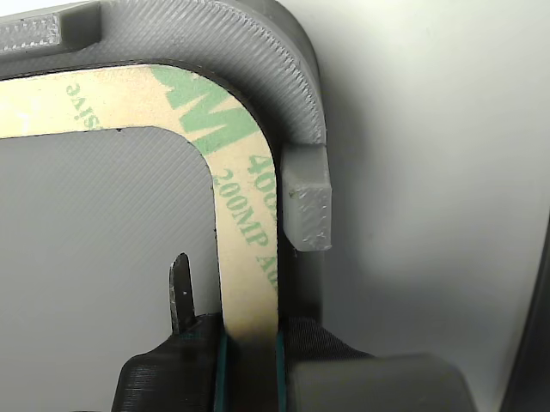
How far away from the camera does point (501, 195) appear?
174 millimetres

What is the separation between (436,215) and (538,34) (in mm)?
66

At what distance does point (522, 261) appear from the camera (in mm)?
184

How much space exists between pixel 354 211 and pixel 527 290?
70mm

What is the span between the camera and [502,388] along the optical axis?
21.0 cm

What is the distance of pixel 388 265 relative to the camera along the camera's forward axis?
187 mm

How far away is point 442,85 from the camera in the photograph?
0.521ft

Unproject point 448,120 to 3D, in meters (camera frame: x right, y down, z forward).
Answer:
(0.047, -0.029, 0.164)

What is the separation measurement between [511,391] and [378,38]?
0.145 meters

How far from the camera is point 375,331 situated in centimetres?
19.8

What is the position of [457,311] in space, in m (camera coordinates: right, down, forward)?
(0.059, 0.031, 0.194)

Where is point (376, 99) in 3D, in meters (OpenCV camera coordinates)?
(0.026, -0.034, 0.162)

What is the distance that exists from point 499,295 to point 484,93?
0.237ft

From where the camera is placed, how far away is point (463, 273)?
0.615ft

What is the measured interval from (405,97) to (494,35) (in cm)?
3.3

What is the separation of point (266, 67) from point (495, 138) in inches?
3.40

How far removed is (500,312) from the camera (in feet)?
0.637

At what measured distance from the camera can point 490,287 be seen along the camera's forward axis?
0.190 metres
